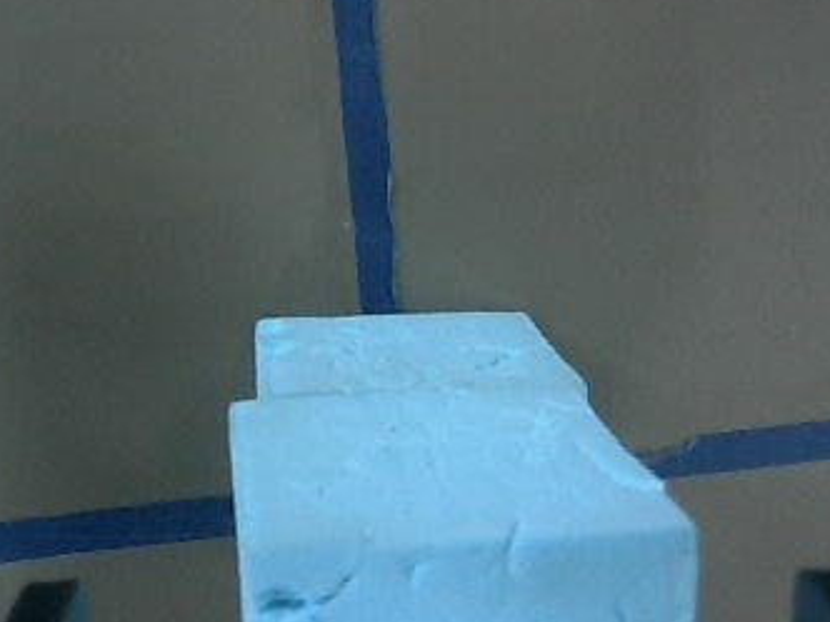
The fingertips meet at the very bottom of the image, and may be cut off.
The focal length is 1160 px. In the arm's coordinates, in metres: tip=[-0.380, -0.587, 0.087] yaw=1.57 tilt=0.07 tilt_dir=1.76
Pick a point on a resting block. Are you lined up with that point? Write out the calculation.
Resting block: at (471, 570)
Where the gripper would land: (431, 602)
Gap right in the picture ≈ 0.004 m
Gap up in the picture ≈ 0.010 m
Picture right, in the arm's axes = (cos(yaw), sin(yaw)) = (cos(1.57), sin(1.57)) = (0.001, 1.000)
Picture up, in the arm's axes = (-sin(yaw), cos(yaw)) = (-1.000, 0.001)
Move = gap right × picture right + gap up × picture up = 0.004 × (0.001, 1.000) + 0.010 × (-1.000, 0.001) = (-0.010, 0.004) m
Target = tip + move = (-0.380, -0.587) + (-0.010, 0.004) = (-0.390, -0.583) m
Distance to move = √((-0.010)² + 0.004²) = 0.011 m
Lined up (within 0.02 m)? 0.011 < 0.02, so yes
